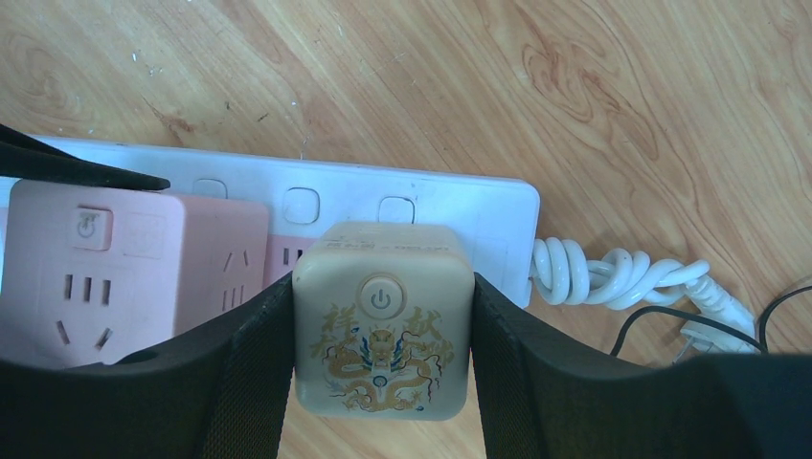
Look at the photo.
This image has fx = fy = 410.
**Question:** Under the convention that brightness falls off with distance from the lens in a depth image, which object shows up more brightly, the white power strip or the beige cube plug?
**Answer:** the beige cube plug

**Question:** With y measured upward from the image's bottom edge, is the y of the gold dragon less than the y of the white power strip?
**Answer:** yes

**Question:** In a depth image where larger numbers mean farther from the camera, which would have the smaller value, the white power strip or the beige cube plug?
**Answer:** the beige cube plug

